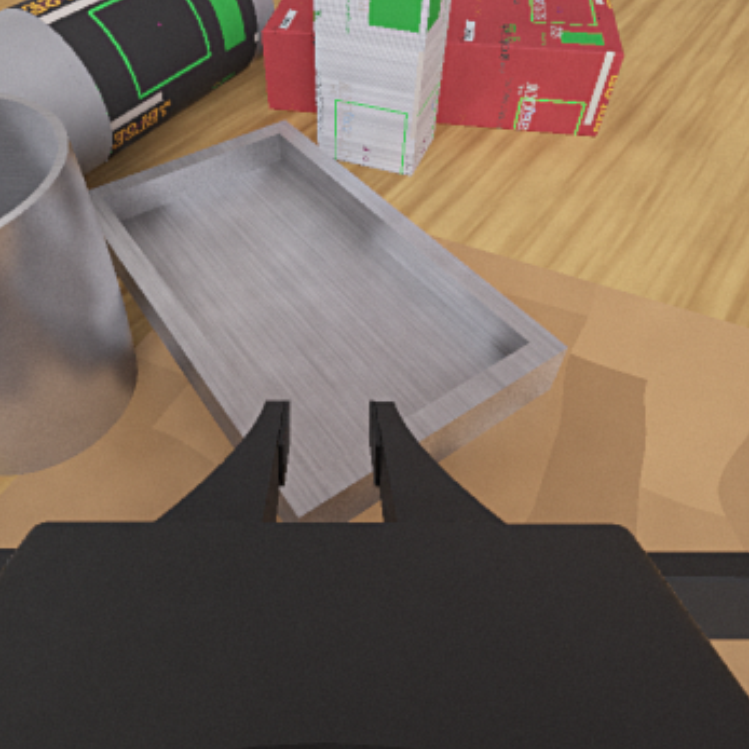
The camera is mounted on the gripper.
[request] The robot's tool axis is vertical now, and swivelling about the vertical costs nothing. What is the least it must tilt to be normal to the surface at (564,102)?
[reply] About 90°
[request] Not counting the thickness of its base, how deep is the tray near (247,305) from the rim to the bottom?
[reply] About 13 mm
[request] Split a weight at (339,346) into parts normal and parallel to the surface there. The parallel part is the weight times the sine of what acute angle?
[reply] About 0°
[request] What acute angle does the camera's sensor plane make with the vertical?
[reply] About 52°
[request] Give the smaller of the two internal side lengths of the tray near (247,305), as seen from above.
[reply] About 80 mm
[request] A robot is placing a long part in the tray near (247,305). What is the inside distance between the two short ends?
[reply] About 146 mm
